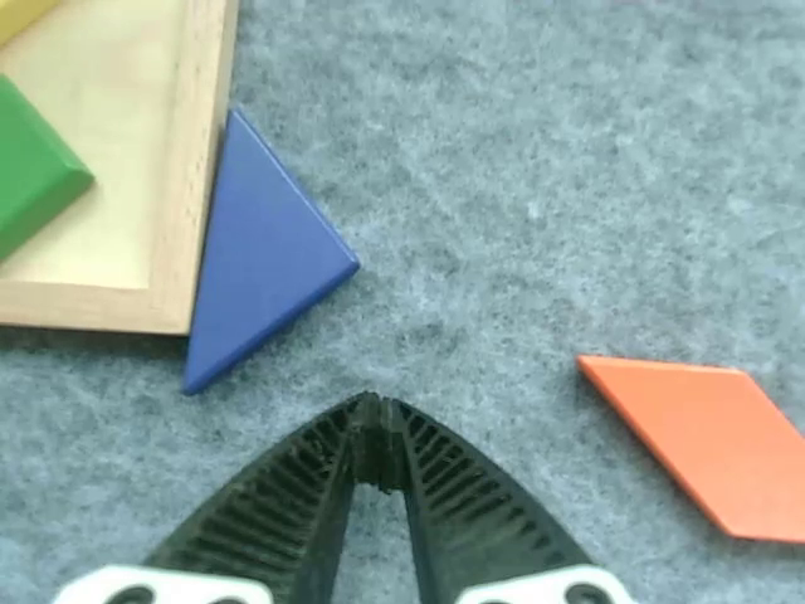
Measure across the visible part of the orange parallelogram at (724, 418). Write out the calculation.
Actual size ≈ 2.7 cm
Opposite edges: (668, 470), (760, 387)
Size in pixels = sqrt((760 - 668)^2 + (470 - 387)^2) = 124 px
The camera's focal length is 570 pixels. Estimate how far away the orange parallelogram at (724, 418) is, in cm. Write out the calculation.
Distance = focal length * actual size / size in pixels = 570 * 2.7 / 124 = 12.4 cm
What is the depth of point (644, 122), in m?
0.142
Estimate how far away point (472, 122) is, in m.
0.141
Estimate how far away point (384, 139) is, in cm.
13.9
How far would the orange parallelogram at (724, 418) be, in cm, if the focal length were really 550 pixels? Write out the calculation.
Distance = focal length * actual size / size in pixels = 550 * 2.7 / 124 = 12.0 cm
